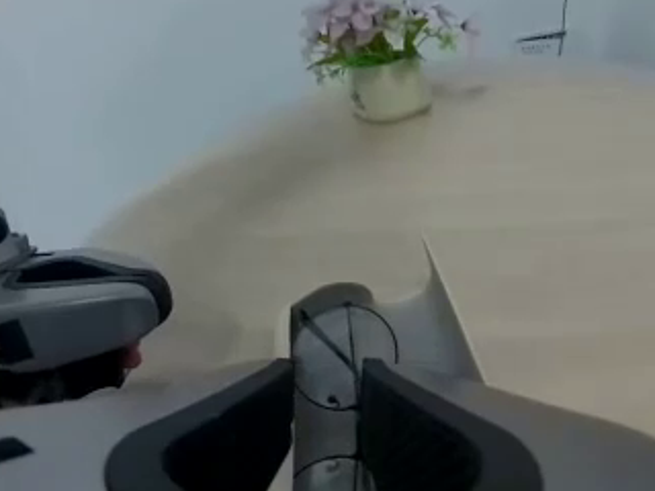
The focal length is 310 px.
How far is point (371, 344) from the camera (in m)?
0.137
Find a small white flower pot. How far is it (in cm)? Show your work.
Location: (389, 91)
Edges: (353, 98), (428, 86)
Apparent size = √((428 − 353)² + (98 − 86)²) = 76 px
True size ≈ 10.4 cm
Depth = focal length × true size ÷ apparent size = 310 × 10.4 ÷ 76 = 42.4 cm
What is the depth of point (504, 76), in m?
0.474
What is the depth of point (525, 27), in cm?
88.0
